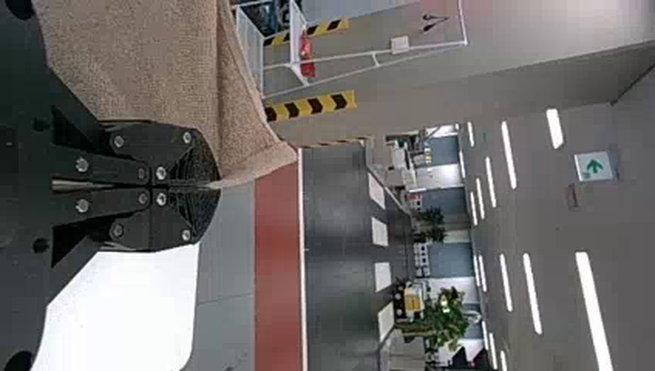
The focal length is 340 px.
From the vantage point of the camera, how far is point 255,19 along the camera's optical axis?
9.181ft

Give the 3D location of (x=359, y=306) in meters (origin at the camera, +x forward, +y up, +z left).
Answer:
(5.163, -1.893, -0.410)

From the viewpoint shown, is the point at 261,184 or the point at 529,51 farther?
the point at 261,184

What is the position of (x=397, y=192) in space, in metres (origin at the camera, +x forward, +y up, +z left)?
(11.797, -0.294, -2.289)

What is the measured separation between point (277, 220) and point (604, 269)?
300.7 centimetres

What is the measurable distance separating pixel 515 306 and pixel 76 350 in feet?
26.645

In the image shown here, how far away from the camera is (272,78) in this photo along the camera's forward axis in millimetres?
2681

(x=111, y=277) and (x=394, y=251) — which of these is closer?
(x=111, y=277)

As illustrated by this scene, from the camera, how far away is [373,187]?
7.400 metres

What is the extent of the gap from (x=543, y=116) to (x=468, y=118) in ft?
6.927

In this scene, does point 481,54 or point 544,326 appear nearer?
point 481,54

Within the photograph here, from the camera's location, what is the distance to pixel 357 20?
256.2 centimetres

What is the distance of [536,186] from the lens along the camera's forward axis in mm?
4785

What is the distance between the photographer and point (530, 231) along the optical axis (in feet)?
17.494

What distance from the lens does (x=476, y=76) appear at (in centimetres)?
219.4

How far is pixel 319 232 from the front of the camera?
12.421 ft

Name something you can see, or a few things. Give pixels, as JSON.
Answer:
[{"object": "towel", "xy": [153, 70]}]

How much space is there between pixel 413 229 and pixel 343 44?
42.983ft
